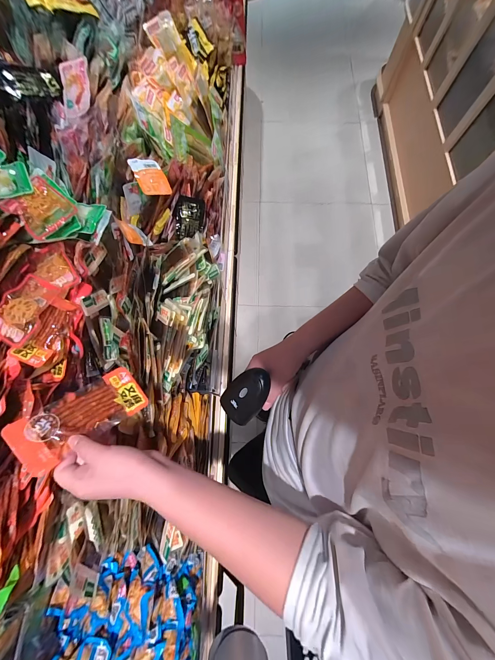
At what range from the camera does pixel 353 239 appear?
2012 millimetres

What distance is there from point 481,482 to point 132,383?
40.1 centimetres

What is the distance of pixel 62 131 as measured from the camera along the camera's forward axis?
0.509 meters

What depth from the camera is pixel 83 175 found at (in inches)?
20.71

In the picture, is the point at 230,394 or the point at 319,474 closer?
the point at 319,474

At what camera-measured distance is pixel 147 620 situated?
1.340ft

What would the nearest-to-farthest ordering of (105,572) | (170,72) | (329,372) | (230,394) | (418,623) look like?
(418,623) → (329,372) → (230,394) → (105,572) → (170,72)

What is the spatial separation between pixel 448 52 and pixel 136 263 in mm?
2113

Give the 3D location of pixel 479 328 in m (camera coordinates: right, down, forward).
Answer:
(0.173, -0.001, 0.189)

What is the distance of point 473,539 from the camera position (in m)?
0.152

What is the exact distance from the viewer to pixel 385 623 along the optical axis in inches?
8.13

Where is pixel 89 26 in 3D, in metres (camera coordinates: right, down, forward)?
(-0.371, -0.715, 0.597)

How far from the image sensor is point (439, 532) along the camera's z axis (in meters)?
0.170

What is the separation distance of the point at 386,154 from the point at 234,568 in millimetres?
2651

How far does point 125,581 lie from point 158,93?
44.28 inches

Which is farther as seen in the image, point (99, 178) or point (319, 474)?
point (99, 178)

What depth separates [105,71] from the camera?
620 mm

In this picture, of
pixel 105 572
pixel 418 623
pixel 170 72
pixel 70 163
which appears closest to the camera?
pixel 418 623

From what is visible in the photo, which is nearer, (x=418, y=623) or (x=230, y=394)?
(x=418, y=623)

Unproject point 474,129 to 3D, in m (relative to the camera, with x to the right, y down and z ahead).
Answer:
(1.081, -0.956, 1.209)

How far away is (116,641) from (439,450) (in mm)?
675

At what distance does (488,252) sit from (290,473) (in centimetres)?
42.2

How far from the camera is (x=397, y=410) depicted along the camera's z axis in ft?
0.773
